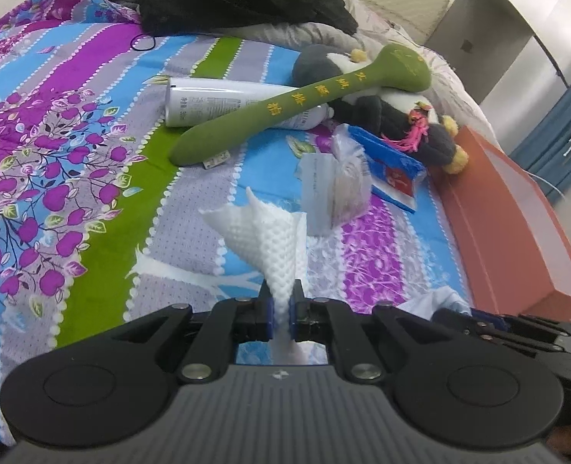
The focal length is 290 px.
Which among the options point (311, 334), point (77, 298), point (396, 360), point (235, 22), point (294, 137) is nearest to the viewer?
point (396, 360)

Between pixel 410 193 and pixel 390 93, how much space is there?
0.159 meters

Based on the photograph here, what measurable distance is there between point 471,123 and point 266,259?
36.30 inches

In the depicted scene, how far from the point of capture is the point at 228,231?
0.491 ft

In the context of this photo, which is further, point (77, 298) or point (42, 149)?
point (42, 149)

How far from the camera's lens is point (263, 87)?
1.046 feet

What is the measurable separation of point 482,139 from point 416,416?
0.567 m

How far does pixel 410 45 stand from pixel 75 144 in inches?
49.56

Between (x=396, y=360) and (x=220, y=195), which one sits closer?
(x=396, y=360)

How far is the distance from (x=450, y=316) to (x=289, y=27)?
60.3 centimetres

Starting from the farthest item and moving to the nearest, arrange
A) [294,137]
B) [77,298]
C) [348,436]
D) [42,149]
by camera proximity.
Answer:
[294,137]
[42,149]
[77,298]
[348,436]

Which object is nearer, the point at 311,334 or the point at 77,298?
the point at 311,334

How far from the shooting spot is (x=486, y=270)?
1.052ft

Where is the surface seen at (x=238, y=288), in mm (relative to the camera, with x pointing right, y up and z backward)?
(-36, -43, -216)

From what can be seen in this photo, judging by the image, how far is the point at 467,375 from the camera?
0.052m

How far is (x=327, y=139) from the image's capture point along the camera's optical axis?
0.393 m

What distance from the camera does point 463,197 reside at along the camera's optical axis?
1.298ft

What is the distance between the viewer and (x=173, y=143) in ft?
0.937

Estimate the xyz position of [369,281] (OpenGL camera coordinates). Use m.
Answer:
(0.083, -0.050, -0.275)

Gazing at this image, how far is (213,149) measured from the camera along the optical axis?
0.278m

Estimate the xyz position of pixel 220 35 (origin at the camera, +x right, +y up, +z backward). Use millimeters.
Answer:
(-129, 391, -467)

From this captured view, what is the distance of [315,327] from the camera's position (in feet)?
0.330

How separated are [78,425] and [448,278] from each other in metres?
0.385
